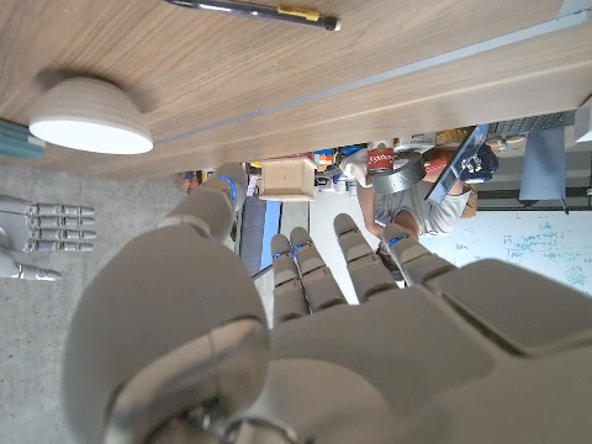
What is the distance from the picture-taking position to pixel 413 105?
0.438 metres

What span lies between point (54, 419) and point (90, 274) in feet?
1.639

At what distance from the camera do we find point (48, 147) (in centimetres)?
58.8

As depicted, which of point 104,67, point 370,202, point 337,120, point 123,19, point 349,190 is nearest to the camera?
point 123,19

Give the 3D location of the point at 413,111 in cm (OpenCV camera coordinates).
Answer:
(17.7, -15.6, 46.3)

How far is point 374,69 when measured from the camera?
0.330 m

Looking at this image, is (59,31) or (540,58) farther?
(540,58)

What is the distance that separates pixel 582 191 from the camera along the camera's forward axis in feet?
5.227

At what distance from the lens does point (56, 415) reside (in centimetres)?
86.8

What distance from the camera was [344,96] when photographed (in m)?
0.398

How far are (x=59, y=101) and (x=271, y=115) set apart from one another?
0.282 metres

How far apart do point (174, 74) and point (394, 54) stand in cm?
24.2

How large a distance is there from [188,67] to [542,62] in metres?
0.381

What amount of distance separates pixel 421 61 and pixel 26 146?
639mm

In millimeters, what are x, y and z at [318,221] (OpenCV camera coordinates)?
(192, 1, 2589)

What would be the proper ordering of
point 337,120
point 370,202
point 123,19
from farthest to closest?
point 370,202, point 337,120, point 123,19

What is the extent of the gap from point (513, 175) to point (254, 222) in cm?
151.1

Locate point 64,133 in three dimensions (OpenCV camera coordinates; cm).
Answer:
(-29.0, -10.2, 31.0)

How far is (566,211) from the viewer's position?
163.8 centimetres

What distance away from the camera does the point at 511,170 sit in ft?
5.723

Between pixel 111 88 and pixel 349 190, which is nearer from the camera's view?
pixel 111 88

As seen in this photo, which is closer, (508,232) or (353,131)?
(353,131)

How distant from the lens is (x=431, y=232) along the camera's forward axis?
139.5 cm
